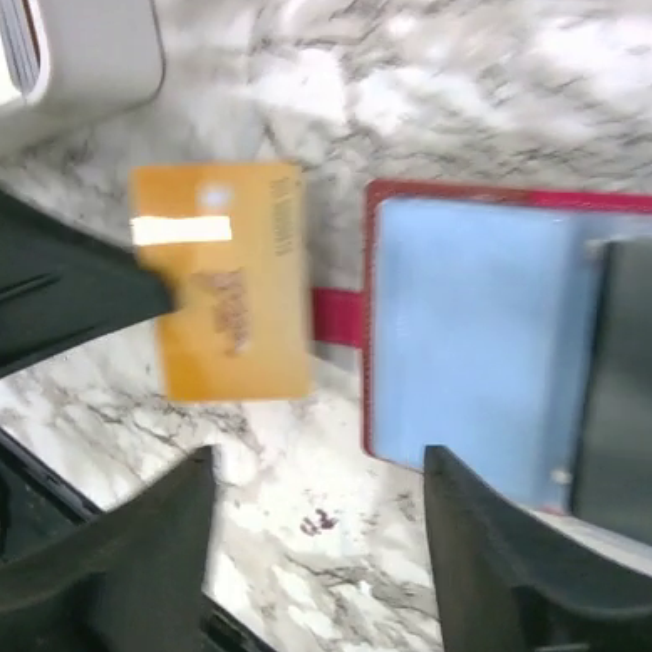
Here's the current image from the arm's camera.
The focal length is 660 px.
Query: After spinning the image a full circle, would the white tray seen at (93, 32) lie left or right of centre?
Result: left
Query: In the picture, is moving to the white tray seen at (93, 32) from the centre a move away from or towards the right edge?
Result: away from
